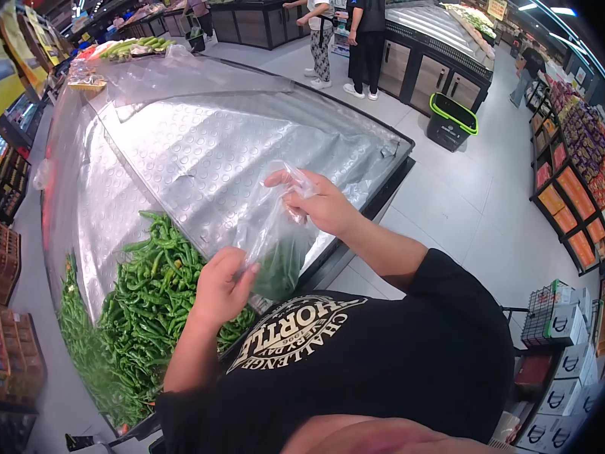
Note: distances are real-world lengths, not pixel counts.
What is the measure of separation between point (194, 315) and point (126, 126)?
1.917ft

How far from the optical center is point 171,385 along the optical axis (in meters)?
0.30

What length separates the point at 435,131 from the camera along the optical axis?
1.89m

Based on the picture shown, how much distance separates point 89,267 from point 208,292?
18.23 inches

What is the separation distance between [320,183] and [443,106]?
7.390 feet

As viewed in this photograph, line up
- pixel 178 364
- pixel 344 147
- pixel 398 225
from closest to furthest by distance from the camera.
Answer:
1. pixel 178 364
2. pixel 344 147
3. pixel 398 225

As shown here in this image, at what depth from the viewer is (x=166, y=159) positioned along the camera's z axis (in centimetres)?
54.4

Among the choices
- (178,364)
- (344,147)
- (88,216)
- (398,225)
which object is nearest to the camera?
(178,364)

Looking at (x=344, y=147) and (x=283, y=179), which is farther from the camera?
(x=344, y=147)

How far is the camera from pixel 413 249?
1.225ft

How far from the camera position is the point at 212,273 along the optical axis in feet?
1.05

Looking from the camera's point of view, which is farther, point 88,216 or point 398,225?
point 398,225

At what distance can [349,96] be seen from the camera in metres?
2.26

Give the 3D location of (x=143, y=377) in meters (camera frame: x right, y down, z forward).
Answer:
(-0.423, 0.417, 0.423)

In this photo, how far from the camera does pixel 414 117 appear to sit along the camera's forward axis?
6.794ft

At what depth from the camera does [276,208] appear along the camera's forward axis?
1.109ft

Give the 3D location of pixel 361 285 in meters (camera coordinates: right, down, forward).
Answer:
(0.407, 0.399, 1.535)

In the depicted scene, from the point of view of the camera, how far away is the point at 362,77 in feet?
6.56

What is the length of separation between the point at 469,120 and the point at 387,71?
0.99m

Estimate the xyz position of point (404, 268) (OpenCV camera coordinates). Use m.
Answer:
(0.180, 0.072, 0.379)

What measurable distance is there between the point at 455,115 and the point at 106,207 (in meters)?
2.56

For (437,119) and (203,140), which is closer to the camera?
(203,140)

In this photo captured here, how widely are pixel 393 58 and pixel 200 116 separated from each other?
7.163 ft
